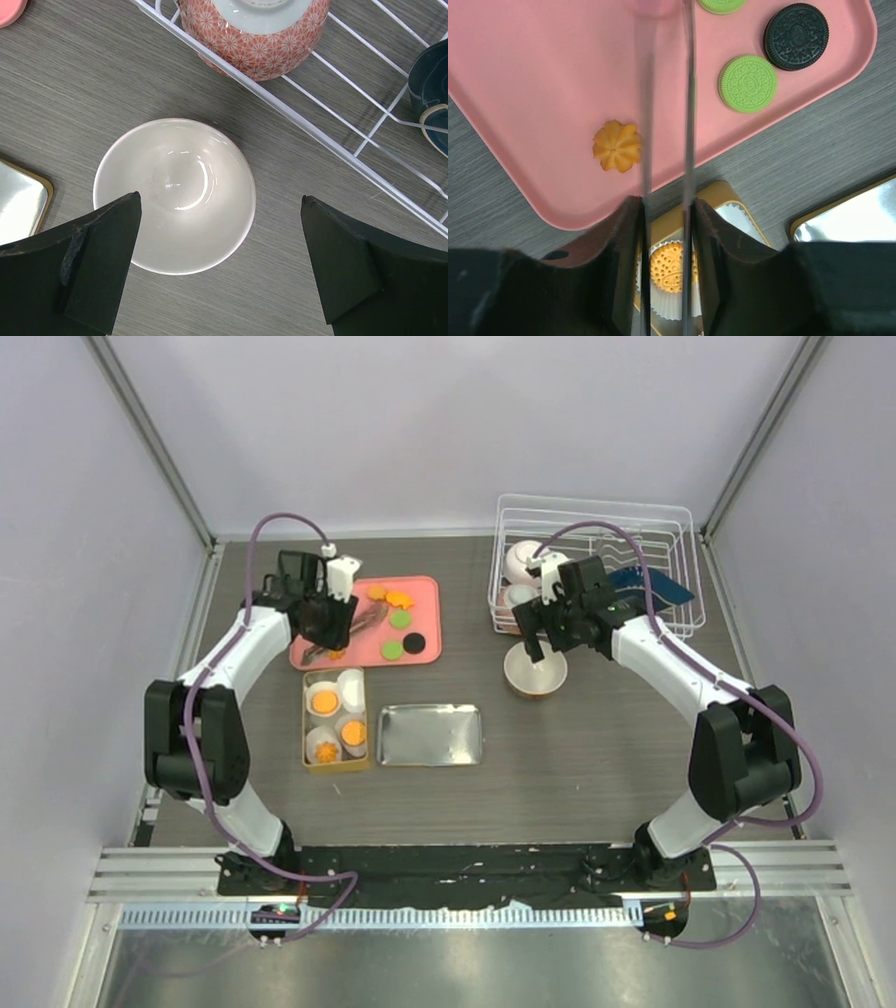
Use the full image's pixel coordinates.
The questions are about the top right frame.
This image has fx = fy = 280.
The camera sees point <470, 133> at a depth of 23.2 cm.
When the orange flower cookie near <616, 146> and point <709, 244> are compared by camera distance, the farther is the orange flower cookie near <616, 146>.
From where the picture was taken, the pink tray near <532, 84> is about 22.0 cm away.
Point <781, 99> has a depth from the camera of 22.3 cm.
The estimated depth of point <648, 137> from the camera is 23.0 cm.
